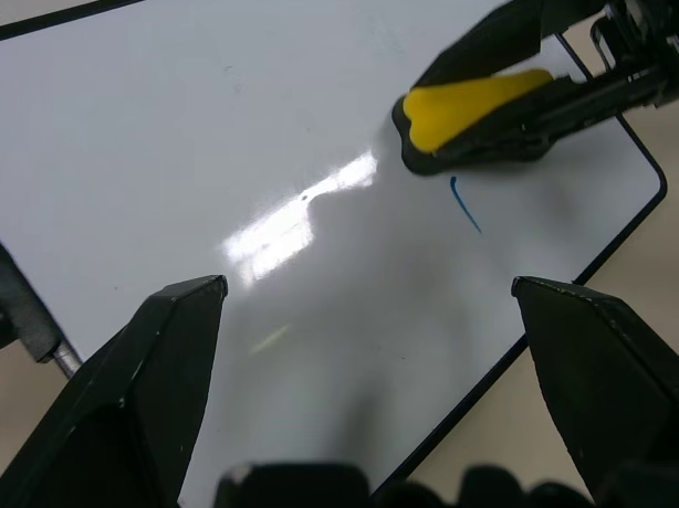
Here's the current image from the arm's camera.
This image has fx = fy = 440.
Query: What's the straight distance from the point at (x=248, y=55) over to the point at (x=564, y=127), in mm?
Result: 122 mm
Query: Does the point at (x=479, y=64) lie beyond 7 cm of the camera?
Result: yes
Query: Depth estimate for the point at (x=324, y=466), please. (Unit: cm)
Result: 5.7 cm
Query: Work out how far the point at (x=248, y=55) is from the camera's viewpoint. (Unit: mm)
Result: 173 mm
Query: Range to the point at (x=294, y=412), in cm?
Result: 14.0 cm
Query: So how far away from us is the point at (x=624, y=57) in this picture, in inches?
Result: 5.9 in
